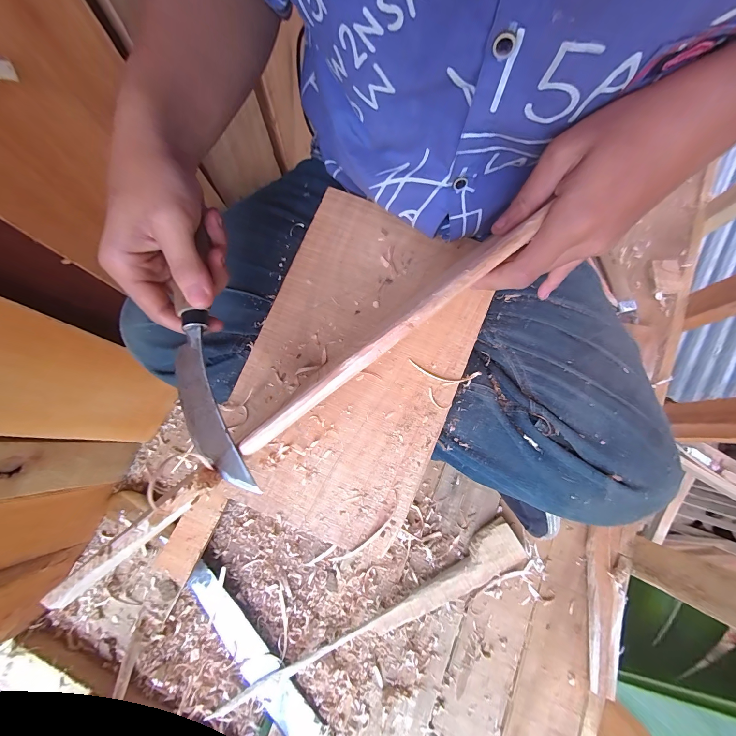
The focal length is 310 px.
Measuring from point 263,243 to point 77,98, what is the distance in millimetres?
164

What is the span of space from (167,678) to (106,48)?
66.3 centimetres

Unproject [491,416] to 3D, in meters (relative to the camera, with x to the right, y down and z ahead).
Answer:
(0.114, 0.045, 0.290)

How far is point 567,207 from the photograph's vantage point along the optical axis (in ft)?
0.60

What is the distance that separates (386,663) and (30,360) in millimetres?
524

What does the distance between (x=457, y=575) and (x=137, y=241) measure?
49.0 cm

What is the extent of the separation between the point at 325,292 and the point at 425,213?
4.72 inches

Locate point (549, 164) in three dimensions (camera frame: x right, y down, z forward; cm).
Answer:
(11.1, -12.5, 19.3)

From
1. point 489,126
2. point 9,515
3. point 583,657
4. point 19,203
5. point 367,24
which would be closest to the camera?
point 367,24

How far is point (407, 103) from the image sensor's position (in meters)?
0.22

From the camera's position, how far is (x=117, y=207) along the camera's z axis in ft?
0.62

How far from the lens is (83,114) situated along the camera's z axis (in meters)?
0.24

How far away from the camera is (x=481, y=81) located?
0.612ft

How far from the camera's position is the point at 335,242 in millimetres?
327

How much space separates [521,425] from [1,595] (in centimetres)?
57.7

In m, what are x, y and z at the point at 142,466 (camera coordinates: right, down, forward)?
(-0.337, 0.147, 0.468)

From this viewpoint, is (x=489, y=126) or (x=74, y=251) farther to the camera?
(x=74, y=251)

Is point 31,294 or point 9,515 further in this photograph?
point 9,515

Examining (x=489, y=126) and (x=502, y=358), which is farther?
(x=502, y=358)

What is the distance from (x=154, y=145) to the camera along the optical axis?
191 mm

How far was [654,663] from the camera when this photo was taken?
669 millimetres

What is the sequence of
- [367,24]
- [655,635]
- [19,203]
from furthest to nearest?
[655,635] → [19,203] → [367,24]

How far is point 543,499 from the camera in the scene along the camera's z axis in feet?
0.91
